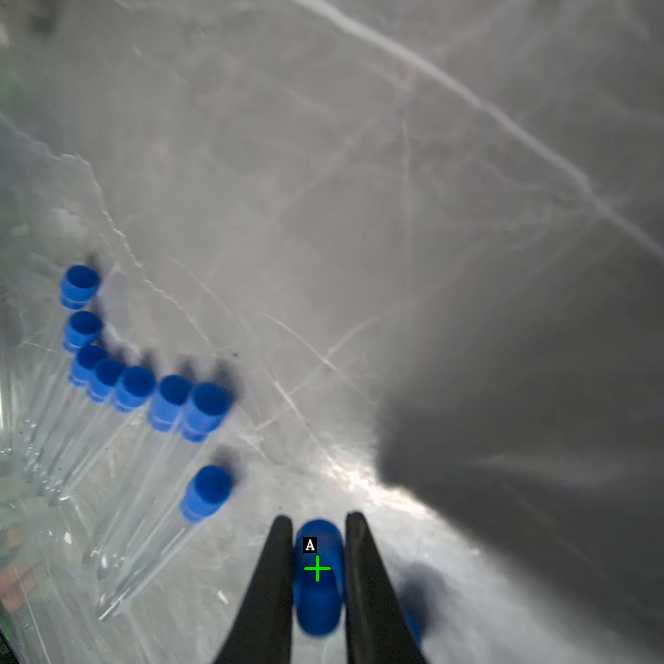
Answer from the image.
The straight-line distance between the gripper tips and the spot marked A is 12 mm.
